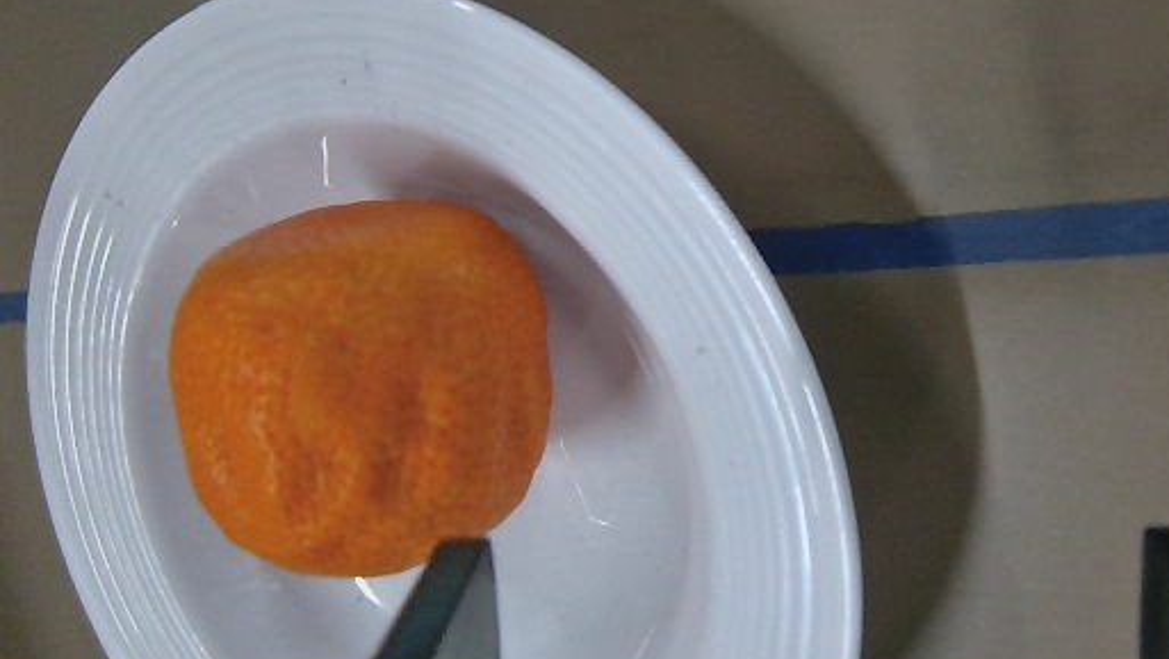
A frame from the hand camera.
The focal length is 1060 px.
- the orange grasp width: 6.8 centimeters
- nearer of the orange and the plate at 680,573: the orange
